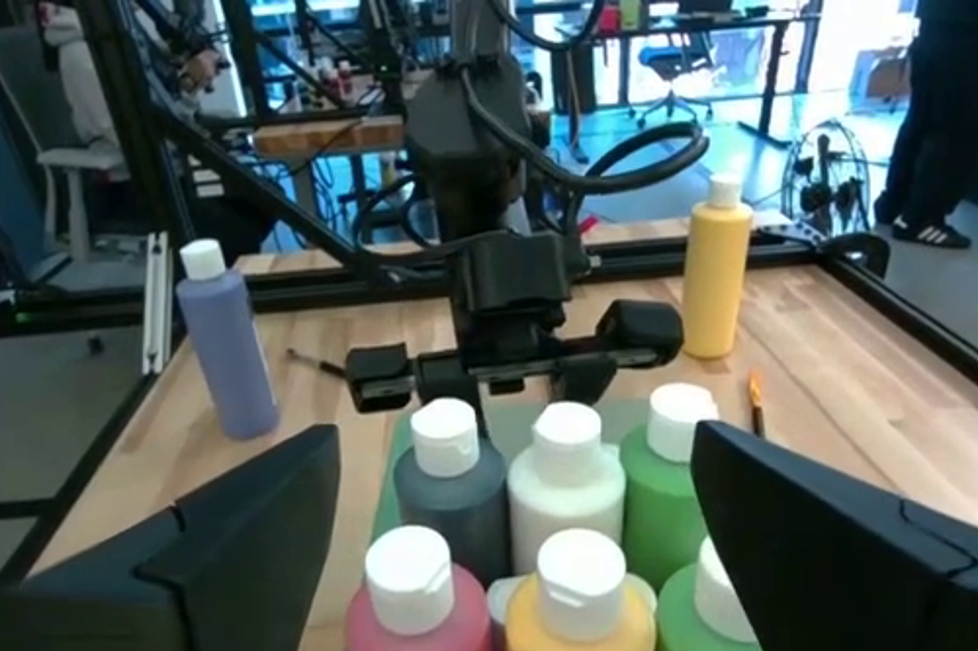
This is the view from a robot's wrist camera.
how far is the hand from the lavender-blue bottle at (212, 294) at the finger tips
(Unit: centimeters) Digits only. 41.0
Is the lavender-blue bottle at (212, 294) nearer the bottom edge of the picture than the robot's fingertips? no
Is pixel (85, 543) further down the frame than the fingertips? yes
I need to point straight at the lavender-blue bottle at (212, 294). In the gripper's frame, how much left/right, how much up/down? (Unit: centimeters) left by 20.1, then down by 7.1
